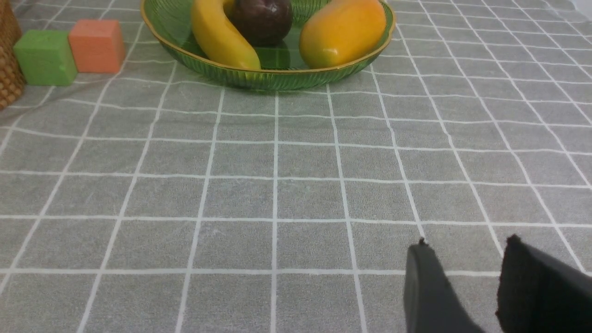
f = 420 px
The point at x=253, y=89 appears at a camera distance of 38.0 centimeters.
The plate @ x=277, y=76 lies at roughly 35.4 centimeters from the camera.
Along the camera's viewing axis, the point at x=42, y=309 is 22.1 centimeters out.
Of the point at x=343, y=289 and the point at x=450, y=156, the lower depth value goes to the point at x=343, y=289.
